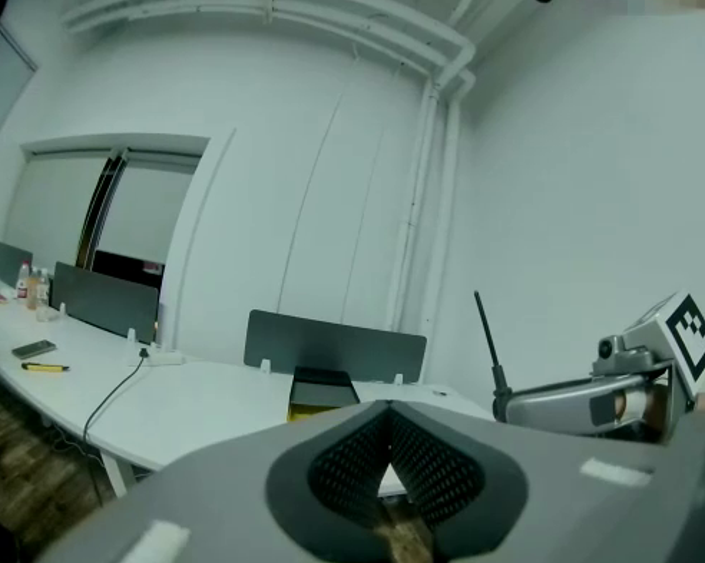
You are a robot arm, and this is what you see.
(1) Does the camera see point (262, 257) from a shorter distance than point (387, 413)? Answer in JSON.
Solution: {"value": false}
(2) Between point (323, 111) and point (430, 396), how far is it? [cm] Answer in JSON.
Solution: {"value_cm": 162.7}
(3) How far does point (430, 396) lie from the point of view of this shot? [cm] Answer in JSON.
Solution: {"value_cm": 85.6}
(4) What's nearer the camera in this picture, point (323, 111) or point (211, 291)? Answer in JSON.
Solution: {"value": "point (211, 291)"}
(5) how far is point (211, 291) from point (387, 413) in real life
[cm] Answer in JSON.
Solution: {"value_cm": 107.1}
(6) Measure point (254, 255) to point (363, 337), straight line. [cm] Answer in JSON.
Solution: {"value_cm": 62.5}
